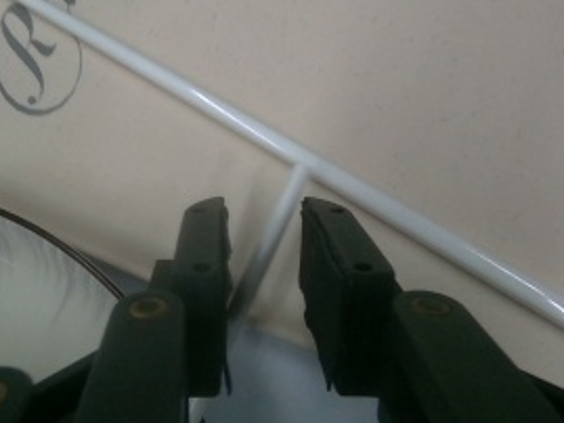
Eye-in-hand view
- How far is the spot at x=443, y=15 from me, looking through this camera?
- Close to 13.8 centimetres.
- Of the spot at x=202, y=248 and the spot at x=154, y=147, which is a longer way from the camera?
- It's the spot at x=154, y=147.
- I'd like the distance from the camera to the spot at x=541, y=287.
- About 13.5 centimetres.
